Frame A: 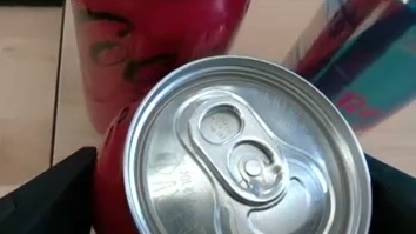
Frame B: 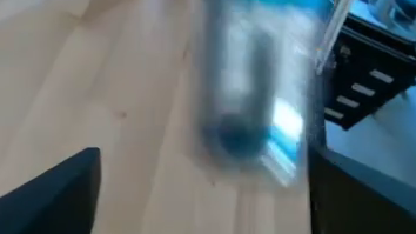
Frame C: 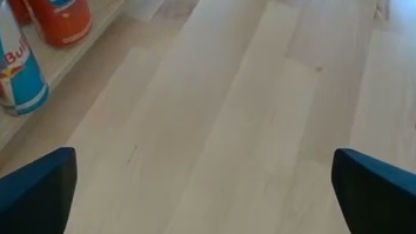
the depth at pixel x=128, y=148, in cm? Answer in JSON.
{"result_cm": 40.9}
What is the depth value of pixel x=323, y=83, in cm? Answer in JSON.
{"result_cm": 47.1}
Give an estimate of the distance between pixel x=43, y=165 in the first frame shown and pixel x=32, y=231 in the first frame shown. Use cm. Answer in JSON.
{"result_cm": 18.9}
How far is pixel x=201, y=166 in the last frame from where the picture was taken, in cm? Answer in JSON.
{"result_cm": 40.2}
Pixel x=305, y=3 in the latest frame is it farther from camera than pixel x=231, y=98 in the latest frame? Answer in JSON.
{"result": true}
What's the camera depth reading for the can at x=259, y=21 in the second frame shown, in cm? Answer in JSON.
{"result_cm": 14.5}
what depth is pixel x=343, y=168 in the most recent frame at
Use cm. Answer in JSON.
{"result_cm": 10.6}
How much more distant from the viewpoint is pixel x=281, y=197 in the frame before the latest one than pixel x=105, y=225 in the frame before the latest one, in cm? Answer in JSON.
{"result_cm": 10.6}
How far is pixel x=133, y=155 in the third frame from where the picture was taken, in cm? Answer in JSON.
{"result_cm": 40.5}
